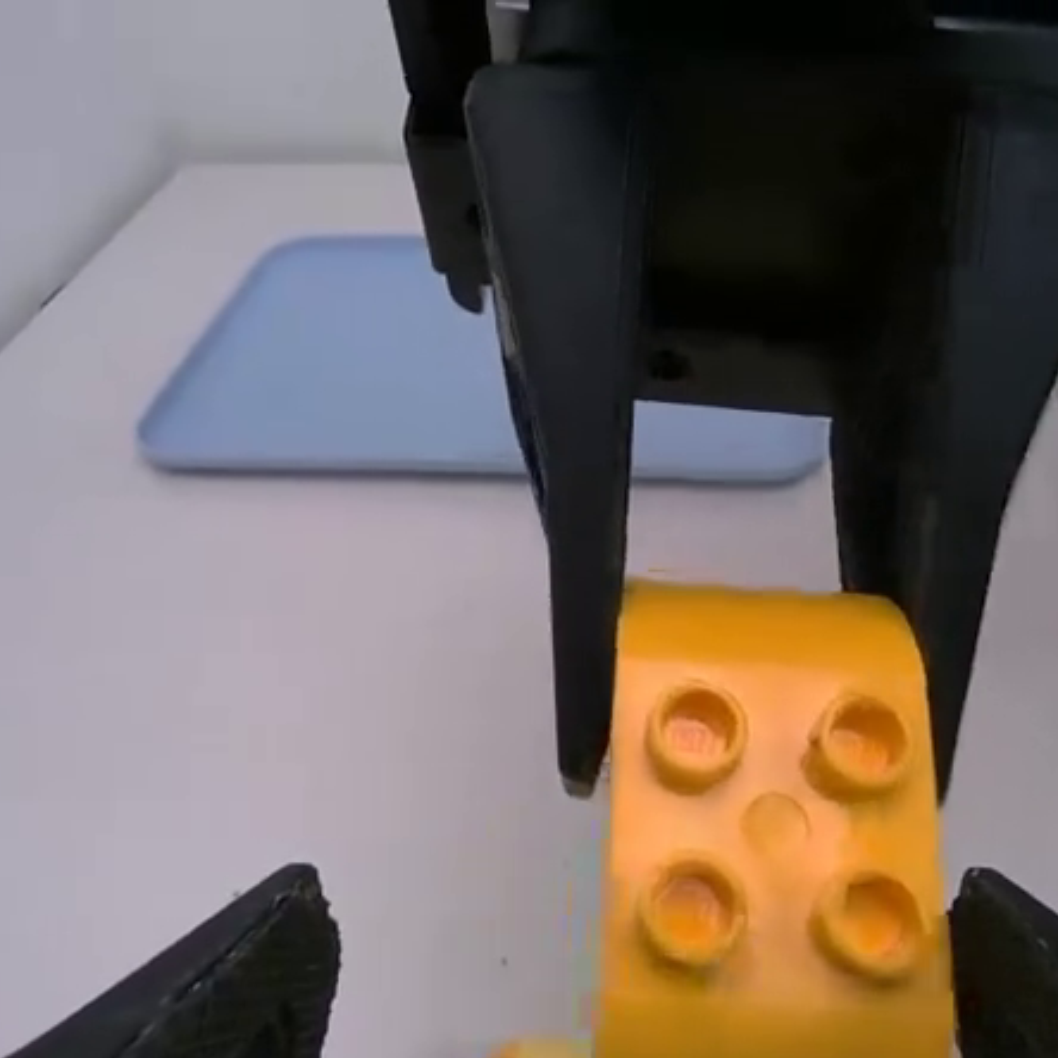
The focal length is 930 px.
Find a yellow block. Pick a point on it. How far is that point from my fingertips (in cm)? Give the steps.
Where the fingertips would meet: pixel (635, 918), depth ≈ 9.5 cm
Yellow block: pixel (778, 1006), depth ≈ 7.9 cm
Forward = object depth − fingertip depth = 7.9 − 9.5 = -1.6 cm
Right of the fingertips ≈ 1.2 cm
Down from the fingertips ≈ 0.2 cm
Distance = √(forward² + right² + down²) = √((-1.6)² + 1.2² + 0.2²) = 2.0 cm
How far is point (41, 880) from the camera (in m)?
0.334
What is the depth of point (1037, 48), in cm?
10.7
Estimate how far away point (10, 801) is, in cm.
35.7
